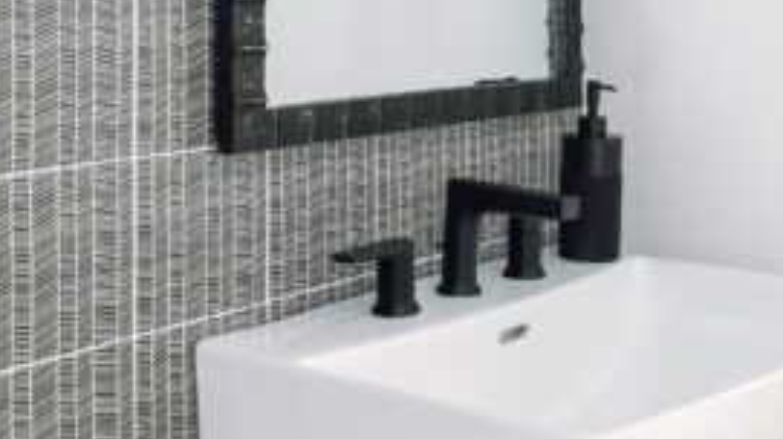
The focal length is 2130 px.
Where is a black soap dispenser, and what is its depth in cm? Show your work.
Position in the image: (593, 186)
Endpoints: (590, 261), (593, 82)
Span in the image = √((593 − 590)² + (261 − 82)²) = 179 px
True span ≈ 18.7 cm
Distance from the camera = focal length × true span ÷ span in the image = 2130 × 18.7 ÷ 179 = 222.5 cm
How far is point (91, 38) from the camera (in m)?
1.82
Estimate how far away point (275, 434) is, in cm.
183.1
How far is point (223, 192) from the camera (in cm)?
192.7
